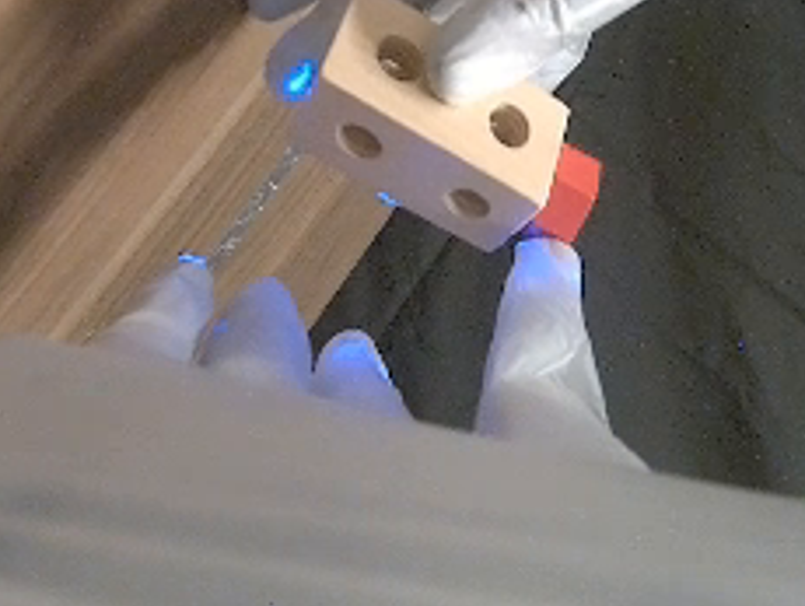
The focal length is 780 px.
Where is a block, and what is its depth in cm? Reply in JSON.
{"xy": [456, 159], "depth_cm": 19.8}
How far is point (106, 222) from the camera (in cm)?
28.7
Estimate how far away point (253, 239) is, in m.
0.424
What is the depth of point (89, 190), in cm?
26.6
